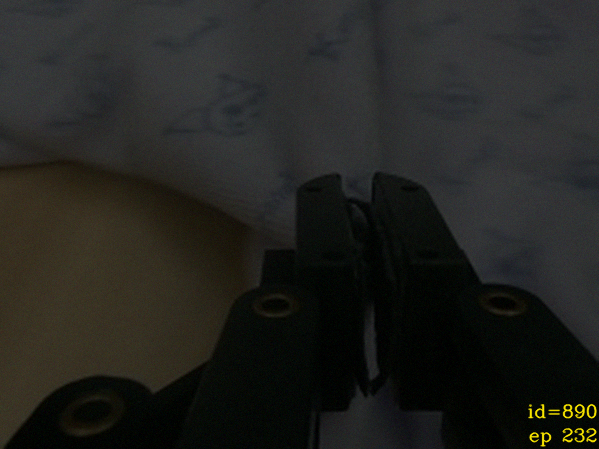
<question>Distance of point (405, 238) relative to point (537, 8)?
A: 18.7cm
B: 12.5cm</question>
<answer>A</answer>
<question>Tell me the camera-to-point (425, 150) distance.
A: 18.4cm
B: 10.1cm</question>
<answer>A</answer>
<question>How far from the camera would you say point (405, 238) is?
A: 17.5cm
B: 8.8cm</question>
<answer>B</answer>
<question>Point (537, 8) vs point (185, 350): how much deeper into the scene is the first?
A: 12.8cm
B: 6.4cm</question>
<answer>B</answer>
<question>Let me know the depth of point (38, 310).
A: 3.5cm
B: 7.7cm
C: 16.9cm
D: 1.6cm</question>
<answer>C</answer>
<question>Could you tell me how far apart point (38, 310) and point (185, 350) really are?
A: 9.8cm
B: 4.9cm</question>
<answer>B</answer>
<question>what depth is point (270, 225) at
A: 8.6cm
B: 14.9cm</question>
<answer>B</answer>
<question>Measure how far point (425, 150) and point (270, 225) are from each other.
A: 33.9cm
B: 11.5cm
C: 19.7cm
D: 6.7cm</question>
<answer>D</answer>
